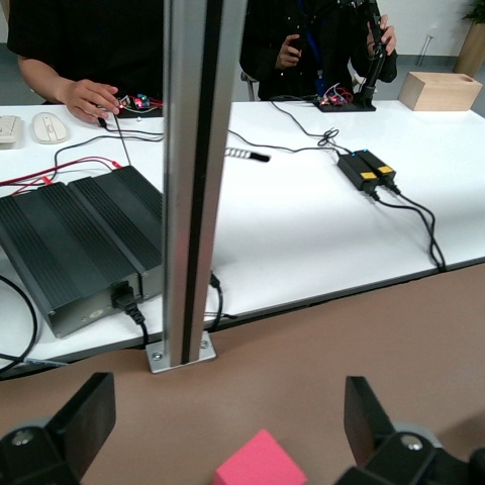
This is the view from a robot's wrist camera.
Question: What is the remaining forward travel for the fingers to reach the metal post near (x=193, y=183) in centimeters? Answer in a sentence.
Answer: Along the tool axis, the metal post near (x=193, y=183) sits beyond the tool tip by 14.4 cm.

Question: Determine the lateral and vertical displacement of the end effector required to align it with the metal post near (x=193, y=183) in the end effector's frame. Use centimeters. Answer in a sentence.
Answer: To point right at the metal post near (x=193, y=183), I need to shift 3.7 cm to the left and 9.8 cm up.

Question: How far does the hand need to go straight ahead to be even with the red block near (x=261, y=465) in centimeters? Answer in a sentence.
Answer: Measured along the approach axis, the fingertips are short of the red block near (x=261, y=465) by 18.2 cm.

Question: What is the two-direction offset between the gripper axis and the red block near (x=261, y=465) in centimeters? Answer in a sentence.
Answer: You point straight at the red block near (x=261, y=465) after moving 1.6 cm to the right and 15.6 cm down.

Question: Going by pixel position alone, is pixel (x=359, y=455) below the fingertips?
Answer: Yes.

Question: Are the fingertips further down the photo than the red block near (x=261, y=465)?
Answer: No.

